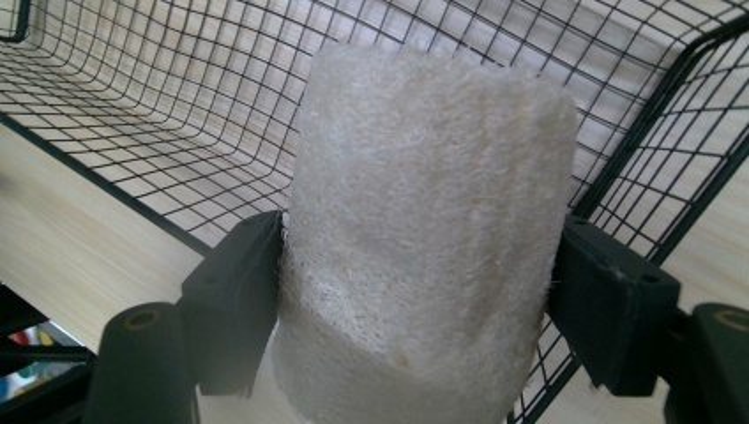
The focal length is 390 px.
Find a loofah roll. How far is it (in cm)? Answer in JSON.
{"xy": [430, 188], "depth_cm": 6.5}
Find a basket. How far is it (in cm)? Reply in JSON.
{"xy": [152, 85], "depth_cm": 23.8}
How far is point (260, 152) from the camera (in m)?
0.221
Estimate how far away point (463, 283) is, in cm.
6.9
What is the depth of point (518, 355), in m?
0.079
